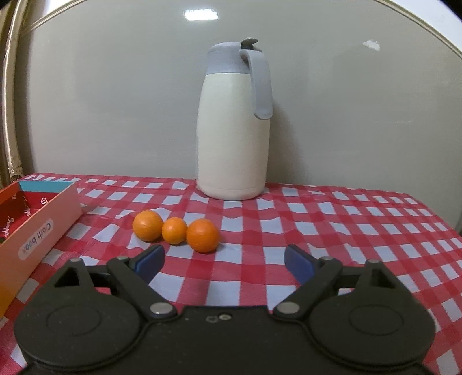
The real-world width of the cream jug is close to 11.9 centimeters.
The red checked tablecloth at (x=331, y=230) appears at a camera distance of 28.0 centimeters.
